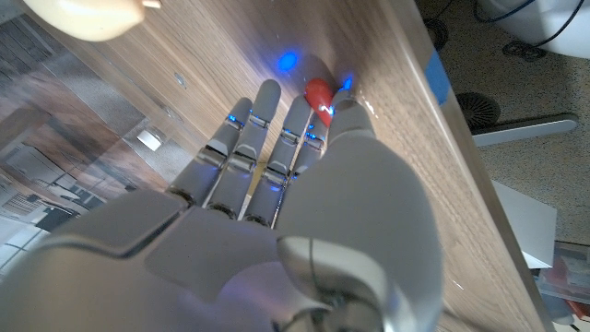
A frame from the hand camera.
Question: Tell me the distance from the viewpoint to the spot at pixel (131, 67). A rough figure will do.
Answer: 14 in

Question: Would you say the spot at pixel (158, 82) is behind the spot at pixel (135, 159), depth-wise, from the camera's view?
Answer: No

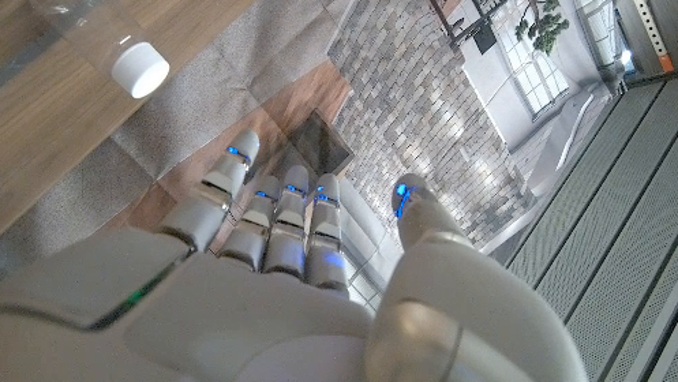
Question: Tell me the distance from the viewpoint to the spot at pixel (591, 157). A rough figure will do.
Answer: 72 in

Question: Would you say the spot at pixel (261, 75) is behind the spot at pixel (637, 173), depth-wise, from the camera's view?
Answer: No

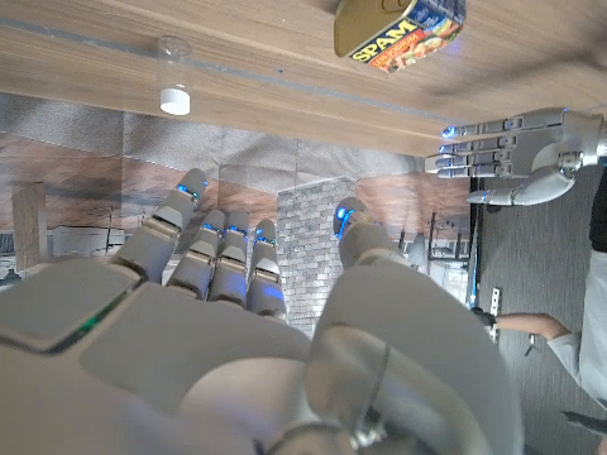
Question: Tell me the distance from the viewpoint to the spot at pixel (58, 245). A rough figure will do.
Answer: 21 in

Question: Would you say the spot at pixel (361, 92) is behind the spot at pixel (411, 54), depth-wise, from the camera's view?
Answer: Yes

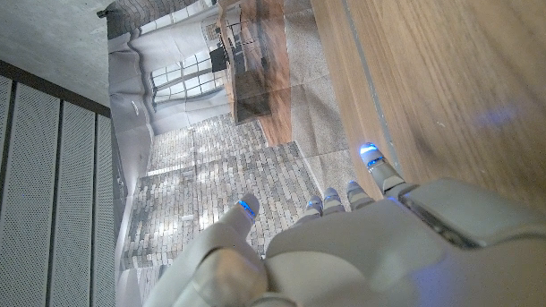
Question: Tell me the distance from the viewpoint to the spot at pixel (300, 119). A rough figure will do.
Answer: 23 in

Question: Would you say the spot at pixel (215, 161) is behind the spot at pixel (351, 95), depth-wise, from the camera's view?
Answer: Yes

